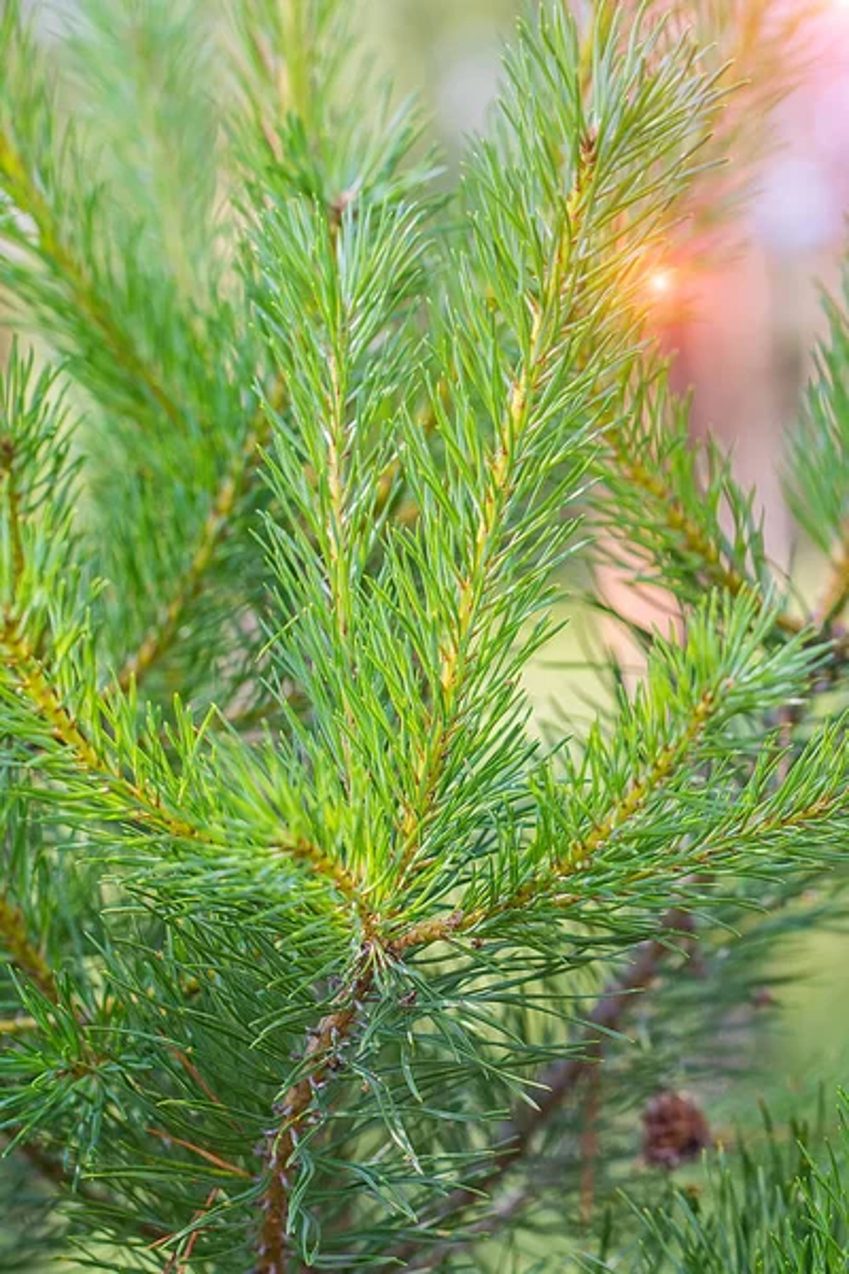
### At what distance from the camera does the spot at pixel (x=525, y=308) appear? Answer in a sentence.
The camera sees the spot at pixel (x=525, y=308) at a depth of 78 centimetres.

### Give me the depth of the thin side branch @ (x=200, y=553). Answer in a sentence.
Relative to the camera, the thin side branch @ (x=200, y=553) sits at a depth of 105 centimetres.

### distance camera the fir tree branch @ (x=493, y=512)
Answer in a sentence.
Along the camera's viewing axis, the fir tree branch @ (x=493, y=512) is 77 centimetres out.

### How far off is the small pine cone from whoever took this picture? Answer in a sentence.
The depth at the small pine cone is 110 centimetres.

### Is the evergreen tree branch @ (x=542, y=1103) nearer than 70 centimetres to the camera or not? Return a boolean.
False

### Is the spot at pixel (x=24, y=901) less than 60 centimetres out from the lens? Return a boolean.
False

### Kindly provide the distance between the fir tree branch @ (x=493, y=512) and the small pine cone @ (x=673, y=1130). Answer in a sentence.
The segment joining the fir tree branch @ (x=493, y=512) and the small pine cone @ (x=673, y=1130) has a length of 46 centimetres.

